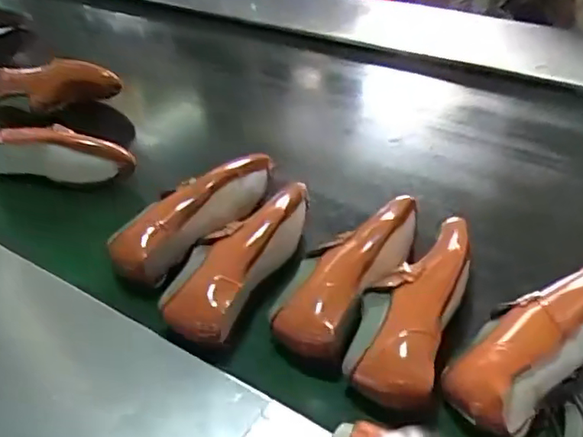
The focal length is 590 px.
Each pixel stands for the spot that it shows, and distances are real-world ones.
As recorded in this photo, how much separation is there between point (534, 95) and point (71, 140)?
0.76 m

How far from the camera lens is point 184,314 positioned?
2.141 feet

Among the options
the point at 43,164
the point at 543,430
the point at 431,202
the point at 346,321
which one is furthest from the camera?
the point at 43,164

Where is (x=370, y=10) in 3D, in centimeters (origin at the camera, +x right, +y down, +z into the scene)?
(17.3, -45.4, 129.1)

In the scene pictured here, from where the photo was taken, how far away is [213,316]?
642 millimetres

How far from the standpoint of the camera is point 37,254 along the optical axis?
1.03 metres

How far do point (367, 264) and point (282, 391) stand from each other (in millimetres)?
174

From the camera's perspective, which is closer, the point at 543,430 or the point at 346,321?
the point at 543,430

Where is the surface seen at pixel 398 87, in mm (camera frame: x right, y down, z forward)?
(198, -242, 1093)

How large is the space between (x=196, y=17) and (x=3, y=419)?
1.07 meters

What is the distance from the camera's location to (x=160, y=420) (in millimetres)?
574

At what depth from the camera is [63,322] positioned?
676 mm

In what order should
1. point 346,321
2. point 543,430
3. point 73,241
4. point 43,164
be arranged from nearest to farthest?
1. point 543,430
2. point 346,321
3. point 43,164
4. point 73,241

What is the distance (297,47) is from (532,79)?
18.51 inches

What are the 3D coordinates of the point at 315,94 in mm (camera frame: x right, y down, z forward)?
(47, -238, 1134)

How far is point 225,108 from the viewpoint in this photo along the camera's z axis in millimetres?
1055

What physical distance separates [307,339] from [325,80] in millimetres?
657

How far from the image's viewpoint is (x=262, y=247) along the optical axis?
0.70m

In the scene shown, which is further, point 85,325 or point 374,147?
point 374,147

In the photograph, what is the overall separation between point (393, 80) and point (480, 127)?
209mm

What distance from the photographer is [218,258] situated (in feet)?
2.24

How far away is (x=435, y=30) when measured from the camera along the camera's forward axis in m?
1.20

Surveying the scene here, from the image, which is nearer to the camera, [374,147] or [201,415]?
[201,415]
